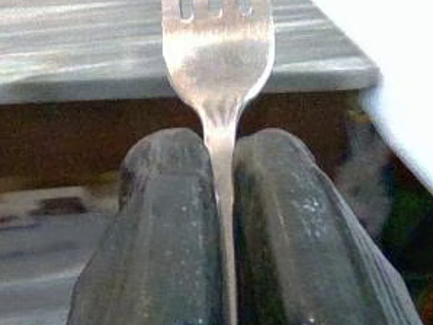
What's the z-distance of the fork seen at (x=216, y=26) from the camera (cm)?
~11.6 cm.
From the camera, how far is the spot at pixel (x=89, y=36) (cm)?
~42.7 cm.
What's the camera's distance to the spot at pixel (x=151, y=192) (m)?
~0.076 m.
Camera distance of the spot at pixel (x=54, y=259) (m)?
~0.897 m.
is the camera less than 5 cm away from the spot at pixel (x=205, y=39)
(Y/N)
N.
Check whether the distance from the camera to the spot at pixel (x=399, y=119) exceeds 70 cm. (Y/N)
N.
